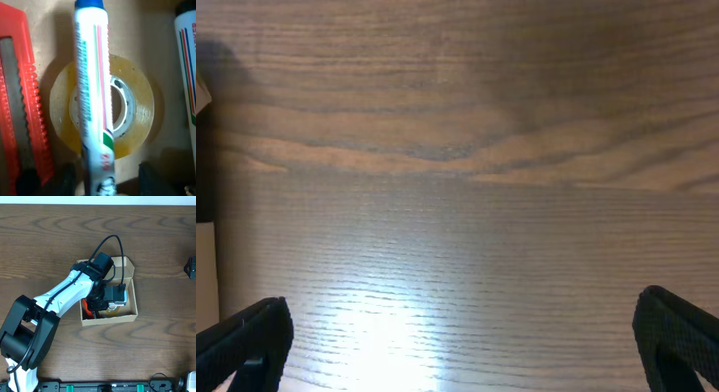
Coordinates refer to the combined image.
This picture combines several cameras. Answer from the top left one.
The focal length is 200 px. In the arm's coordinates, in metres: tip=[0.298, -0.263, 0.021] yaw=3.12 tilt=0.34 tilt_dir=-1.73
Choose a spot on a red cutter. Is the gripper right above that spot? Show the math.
Red cutter: pixel (14, 96)
Going straight down, the gripper lands at: (101, 172)
Offset right in the image ≈ -0.047 m
Offset up in the image ≈ 0.035 m
Image right, in the arm's axes = (cos(yaw), sin(yaw)) = (cos(3.12), sin(3.12)) = (-1.000, 0.022)
Image up, in the arm's axes = (-sin(yaw), cos(yaw)) = (-0.022, -1.000)
Move = offset right × image right + offset up × image up = -0.047 × (-1.000, 0.022) + 0.035 × (-0.022, -1.000) = (0.046, -0.036) m
New position = tip + move = (0.298, -0.263) + (0.046, -0.036) = (0.344, -0.299) m
Distance to move = √(0.046² + (-0.036)²) = 0.058 m
Lined up (within 0.02 m)? 0.058 ≥ 0.02, so no
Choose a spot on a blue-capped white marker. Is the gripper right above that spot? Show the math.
Blue-capped white marker: pixel (93, 84)
Going straight down, the gripper lands at: (101, 172)
Offset right in the image ≈ -0.004 m
Offset up in the image ≈ 0.042 m
Image right, in the arm's axes = (cos(yaw), sin(yaw)) = (cos(3.12), sin(3.12)) = (-1.000, 0.022)
Image up, in the arm's axes = (-sin(yaw), cos(yaw)) = (-0.022, -1.000)
Move = offset right × image right + offset up × image up = -0.004 × (-1.000, 0.022) + 0.042 × (-0.022, -1.000) = (0.003, -0.042) m
New position = tip + move = (0.298, -0.263) + (0.003, -0.042) = (0.301, -0.305) m
Distance to move = √(0.003² + (-0.042)²) = 0.042 m
Lined up (within 0.02 m)? 0.042 ≥ 0.02, so no
